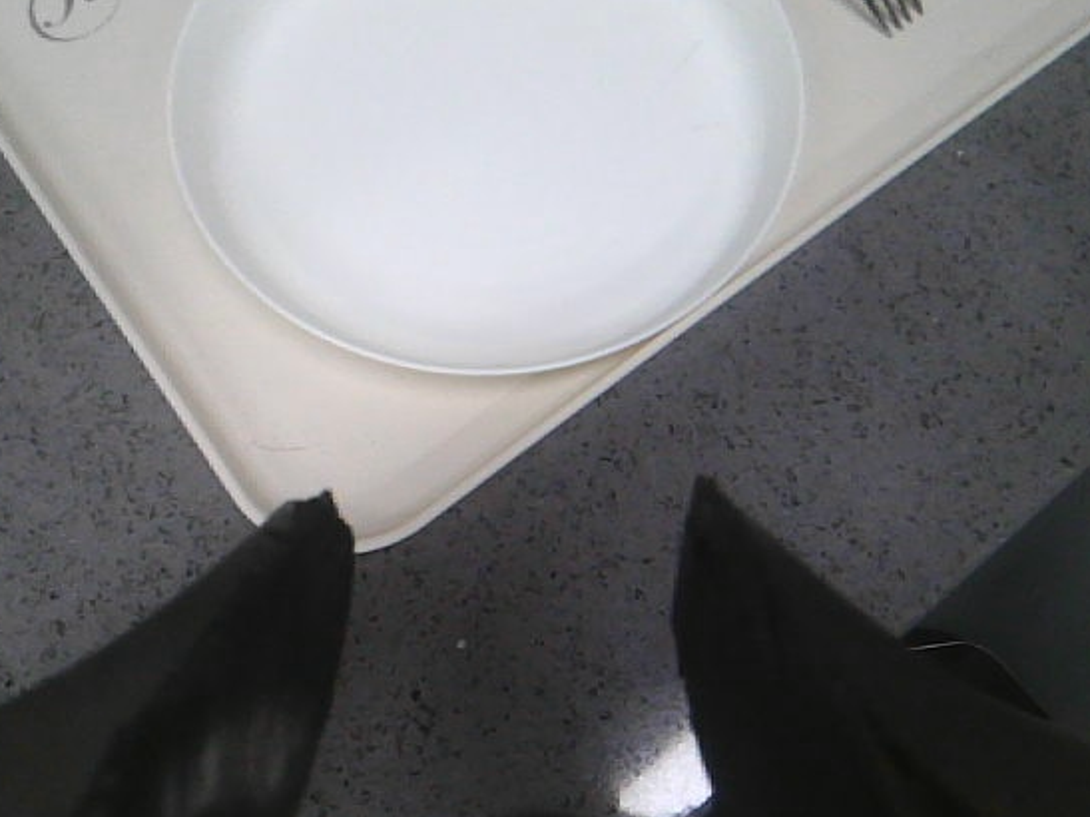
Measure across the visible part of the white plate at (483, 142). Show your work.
Real size ≈ 18.4 cm
Edges: (172, 143), (798, 143)
Apparent size = 798 - 172 = 626 px
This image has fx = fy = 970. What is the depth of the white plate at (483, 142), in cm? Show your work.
Distance from the camera = focal length · real size / apparent size = 970 · 18.4 / 626 = 28.5 cm
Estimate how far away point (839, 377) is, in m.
0.28
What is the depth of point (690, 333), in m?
0.28
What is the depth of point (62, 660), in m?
0.25
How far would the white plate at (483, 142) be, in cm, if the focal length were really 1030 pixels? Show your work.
Distance from the camera = focal length · real size / apparent size = 1030 · 18.4 / 626 = 30.3 cm
